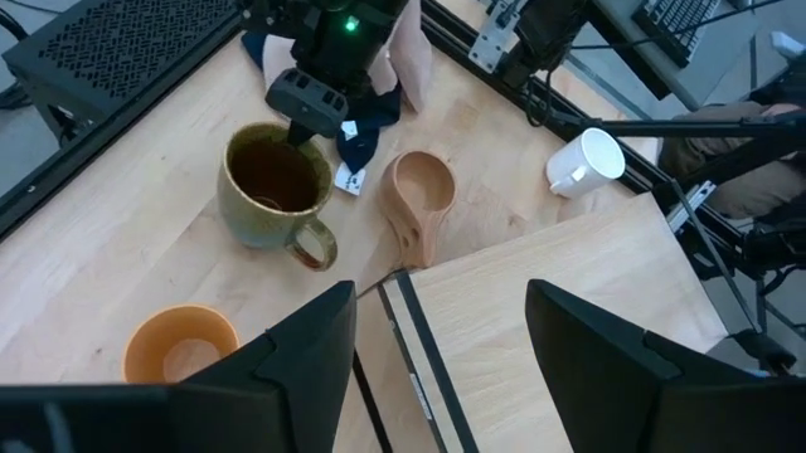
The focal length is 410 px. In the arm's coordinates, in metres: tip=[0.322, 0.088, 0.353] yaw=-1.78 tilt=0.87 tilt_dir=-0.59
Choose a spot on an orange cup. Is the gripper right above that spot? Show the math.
Orange cup: pixel (185, 337)
Where the gripper would land: (273, 390)
Error right in the image ≈ -0.088 m
Error up in the image ≈ 0.042 m
Image right, in the arm's axes = (cos(yaw), sin(yaw)) = (cos(-1.78), sin(-1.78)) = (-0.208, -0.978)
Image up, in the arm's axes = (-sin(yaw), cos(yaw)) = (0.978, -0.208)
Move = error right · image right + error up · image up = -0.088 · (-0.208, -0.978) + 0.042 · (0.978, -0.208) = (0.059, 0.077) m
Target = tip + move = (0.322, 0.088) + (0.059, 0.077) = (0.381, 0.165) m
Distance to move = √(0.059² + 0.077²) = 0.097 m
Lined up (within 0.02 m)? 0.097 ≥ 0.02, so no
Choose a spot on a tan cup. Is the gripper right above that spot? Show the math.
Tan cup: pixel (275, 176)
Where the gripper would land: (273, 390)
Error right in the image ≈ -0.033 m
Error up in the image ≈ 0.209 m
Image right, in the arm's axes = (cos(yaw), sin(yaw)) = (cos(-1.78), sin(-1.78)) = (-0.208, -0.978)
Image up, in the arm's axes = (-sin(yaw), cos(yaw)) = (0.978, -0.208)
Move = error right · image right + error up · image up = -0.033 · (-0.208, -0.978) + 0.209 · (0.978, -0.208) = (0.211, -0.011) m
Target = tip + move = (0.322, 0.088) + (0.211, -0.011) = (0.533, 0.077) m
Distance to move = √(0.211² + (-0.011)²) = 0.211 m
Lined up (within 0.02 m)? 0.211 ≥ 0.02, so no
